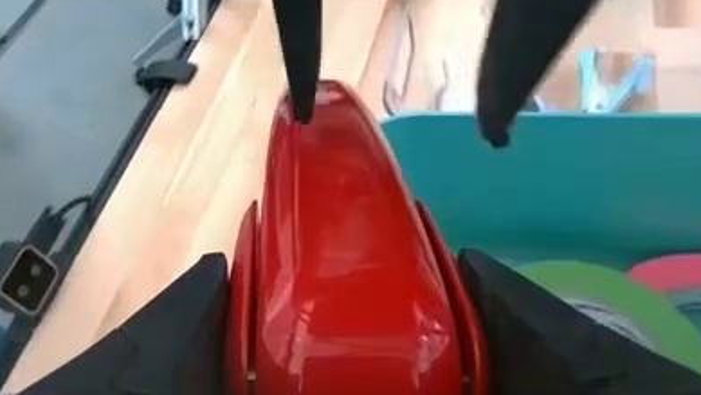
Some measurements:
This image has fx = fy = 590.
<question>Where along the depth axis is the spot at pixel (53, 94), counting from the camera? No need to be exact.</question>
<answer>210 cm</answer>
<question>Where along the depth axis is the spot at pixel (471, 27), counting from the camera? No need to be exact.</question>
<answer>54 cm</answer>
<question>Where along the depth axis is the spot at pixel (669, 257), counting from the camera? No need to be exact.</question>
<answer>35 cm</answer>
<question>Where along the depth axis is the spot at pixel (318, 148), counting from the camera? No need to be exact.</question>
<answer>13 cm</answer>
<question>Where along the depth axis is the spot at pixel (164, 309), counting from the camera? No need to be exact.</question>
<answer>8 cm</answer>
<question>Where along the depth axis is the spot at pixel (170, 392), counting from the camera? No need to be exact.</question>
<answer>6 cm</answer>
